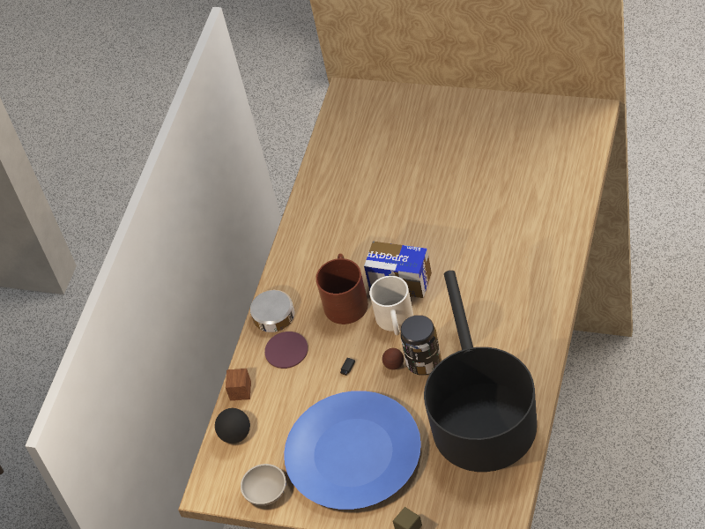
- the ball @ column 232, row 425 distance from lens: 3.07 m
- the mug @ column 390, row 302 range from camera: 3.26 m
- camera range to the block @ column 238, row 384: 3.14 m
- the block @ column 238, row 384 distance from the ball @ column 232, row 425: 0.10 m
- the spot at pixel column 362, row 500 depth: 2.98 m
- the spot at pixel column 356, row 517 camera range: 2.98 m
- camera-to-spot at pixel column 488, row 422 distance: 3.06 m
